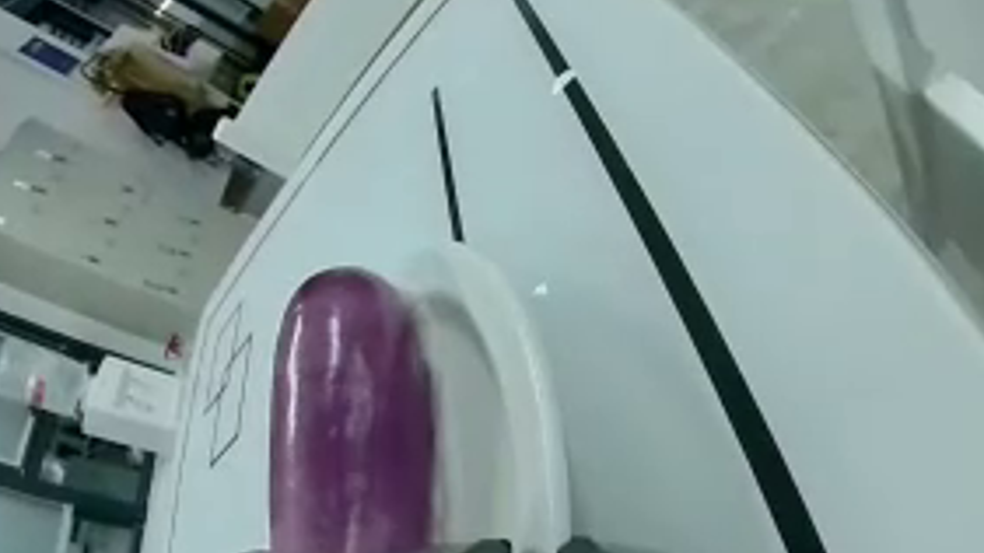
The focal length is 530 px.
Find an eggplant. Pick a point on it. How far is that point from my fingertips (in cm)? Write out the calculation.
Where the fingertips would meet: at (489, 534), depth ≈ 10.7 cm
Eggplant: at (341, 414), depth ≈ 13.5 cm
Ahead = object depth − fingertip depth = 13.5 − 10.7 = 2.8 cm
Right of the fingertips ≈ -4.1 cm
Down from the fingertips ≈ -1.8 cm
Straight-line distance = √(ahead² + right² + down²) = √(2.8² + (-4.1)² + (-1.8)²) = 5.3 cm
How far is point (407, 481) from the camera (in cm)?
13.5
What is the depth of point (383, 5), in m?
0.554
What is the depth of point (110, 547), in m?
2.144
